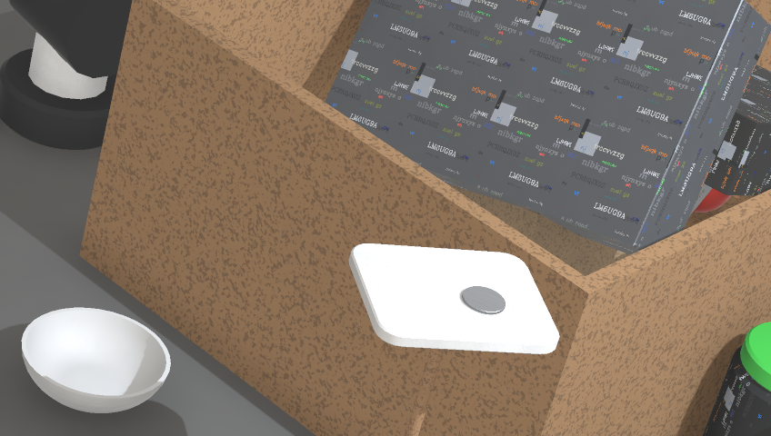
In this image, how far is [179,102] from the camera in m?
1.67

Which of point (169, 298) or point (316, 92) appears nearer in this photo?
point (169, 298)

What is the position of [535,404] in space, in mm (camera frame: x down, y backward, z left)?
(115, -1534, -92)

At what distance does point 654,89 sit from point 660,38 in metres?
0.04

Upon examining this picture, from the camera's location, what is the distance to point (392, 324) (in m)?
1.37

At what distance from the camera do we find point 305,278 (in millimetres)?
1638

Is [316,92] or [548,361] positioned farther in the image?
[316,92]

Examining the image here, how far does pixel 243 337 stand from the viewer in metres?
1.69

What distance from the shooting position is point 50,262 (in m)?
1.77

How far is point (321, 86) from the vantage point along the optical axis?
1.89 meters

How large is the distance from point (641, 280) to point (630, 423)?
0.15 meters

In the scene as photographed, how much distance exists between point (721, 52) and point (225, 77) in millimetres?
336

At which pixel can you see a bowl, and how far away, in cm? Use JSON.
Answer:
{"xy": [95, 359], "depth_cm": 167.7}

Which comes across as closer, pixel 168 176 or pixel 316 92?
pixel 168 176

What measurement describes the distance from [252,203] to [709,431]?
13.73 inches

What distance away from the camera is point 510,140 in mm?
1743

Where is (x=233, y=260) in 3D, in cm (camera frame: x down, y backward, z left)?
(2.9, -168.0, 10.3)

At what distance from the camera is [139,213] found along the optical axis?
5.675ft
